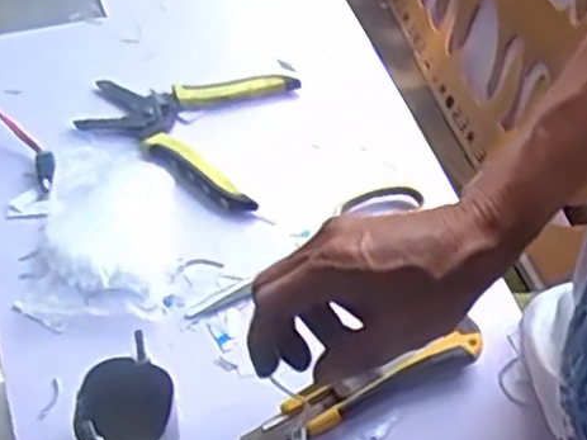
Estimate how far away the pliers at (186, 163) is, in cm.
64.2
